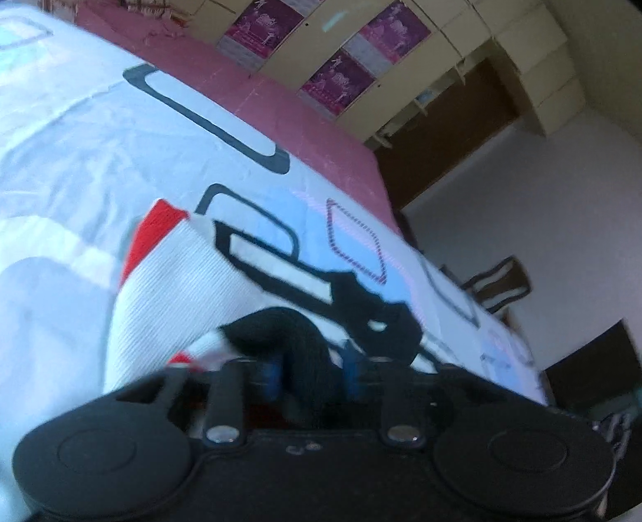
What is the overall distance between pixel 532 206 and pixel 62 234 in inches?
118.98

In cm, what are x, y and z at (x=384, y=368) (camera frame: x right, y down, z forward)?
(2.1, 3.5, 9.5)

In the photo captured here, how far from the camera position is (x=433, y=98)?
98.65 inches

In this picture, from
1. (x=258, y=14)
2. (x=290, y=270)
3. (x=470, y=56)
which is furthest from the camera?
(x=470, y=56)

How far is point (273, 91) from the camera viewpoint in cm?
144.9

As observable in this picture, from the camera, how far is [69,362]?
0.10 m

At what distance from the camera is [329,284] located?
286 mm

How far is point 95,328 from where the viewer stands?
120 mm

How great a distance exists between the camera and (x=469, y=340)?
18.81 inches

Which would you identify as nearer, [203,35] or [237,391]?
[237,391]

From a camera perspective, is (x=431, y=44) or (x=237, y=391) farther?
(x=431, y=44)

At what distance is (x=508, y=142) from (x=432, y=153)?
92.8 cm

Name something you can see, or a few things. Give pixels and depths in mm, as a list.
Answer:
- white knit sweater [177, 290]: 147 mm
- chair [499, 282]: 2249 mm
- bed sheet [74, 138]: 160 mm

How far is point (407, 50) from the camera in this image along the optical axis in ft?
6.19

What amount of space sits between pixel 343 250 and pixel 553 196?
2792 millimetres

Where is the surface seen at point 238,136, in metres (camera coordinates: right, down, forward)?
(-0.097, -0.149, 0.337)

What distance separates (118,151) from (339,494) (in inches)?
9.95

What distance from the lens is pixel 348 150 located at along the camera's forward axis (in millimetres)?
1658
